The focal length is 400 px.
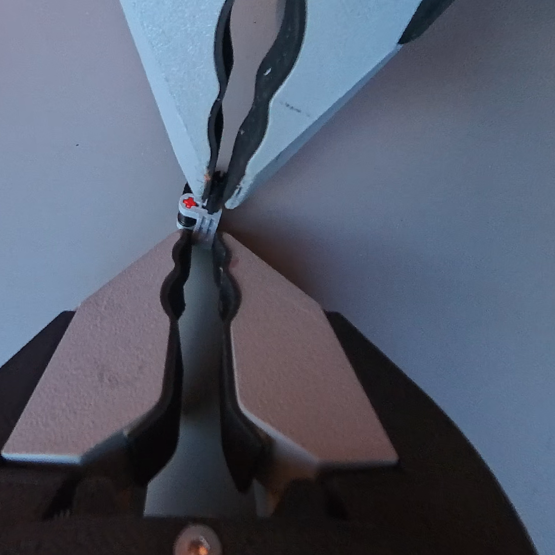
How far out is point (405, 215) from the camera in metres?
0.18

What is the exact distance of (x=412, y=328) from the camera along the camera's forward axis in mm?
168

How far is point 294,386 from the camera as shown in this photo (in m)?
0.08

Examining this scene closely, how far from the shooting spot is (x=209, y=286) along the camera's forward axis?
0.489 ft

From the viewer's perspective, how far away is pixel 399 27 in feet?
0.29

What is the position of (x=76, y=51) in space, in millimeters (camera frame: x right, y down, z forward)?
(-85, -96, 154)

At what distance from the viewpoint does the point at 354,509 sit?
0.201 feet

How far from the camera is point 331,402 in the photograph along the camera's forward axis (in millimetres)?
77

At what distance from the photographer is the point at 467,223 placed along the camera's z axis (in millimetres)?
186

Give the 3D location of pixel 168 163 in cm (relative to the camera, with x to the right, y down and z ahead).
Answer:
(-4.5, -4.6, 15.6)

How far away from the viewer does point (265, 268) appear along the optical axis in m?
0.11

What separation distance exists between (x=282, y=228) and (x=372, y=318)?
0.162 feet

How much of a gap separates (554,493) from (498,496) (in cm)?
12.9

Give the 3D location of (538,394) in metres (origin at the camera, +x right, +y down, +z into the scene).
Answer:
(0.096, 0.045, 0.176)
